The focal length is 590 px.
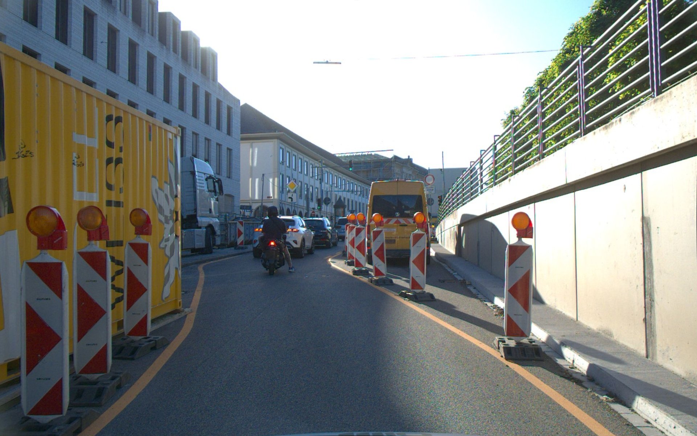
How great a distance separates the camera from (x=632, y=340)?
624cm

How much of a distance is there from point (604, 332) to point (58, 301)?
5830 mm

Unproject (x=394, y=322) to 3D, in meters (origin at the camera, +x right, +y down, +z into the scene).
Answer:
(0.57, 1.48, 8.44)

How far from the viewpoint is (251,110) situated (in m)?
73.0

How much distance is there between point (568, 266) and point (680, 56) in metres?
3.63

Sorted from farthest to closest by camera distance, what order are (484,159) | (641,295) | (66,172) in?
(484,159)
(641,295)
(66,172)

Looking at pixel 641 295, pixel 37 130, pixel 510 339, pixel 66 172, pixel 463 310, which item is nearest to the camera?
pixel 37 130

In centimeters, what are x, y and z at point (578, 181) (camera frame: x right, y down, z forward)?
(293, -41, 765)

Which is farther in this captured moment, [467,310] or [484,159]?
[484,159]

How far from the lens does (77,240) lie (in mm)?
5469

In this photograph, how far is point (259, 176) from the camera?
67.9 meters

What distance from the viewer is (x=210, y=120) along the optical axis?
1938 inches

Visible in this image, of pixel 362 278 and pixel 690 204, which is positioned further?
pixel 362 278

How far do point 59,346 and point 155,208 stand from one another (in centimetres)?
400

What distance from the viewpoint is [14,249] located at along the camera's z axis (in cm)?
467

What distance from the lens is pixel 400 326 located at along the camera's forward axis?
8.10 m

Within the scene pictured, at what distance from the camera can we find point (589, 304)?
24.5 feet

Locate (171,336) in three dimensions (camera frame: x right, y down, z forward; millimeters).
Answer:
(-2267, 1439, 7283)

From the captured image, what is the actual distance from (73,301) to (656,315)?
17.0 feet

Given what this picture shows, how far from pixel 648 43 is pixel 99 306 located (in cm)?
571

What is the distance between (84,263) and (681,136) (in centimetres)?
506

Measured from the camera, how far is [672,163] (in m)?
5.37
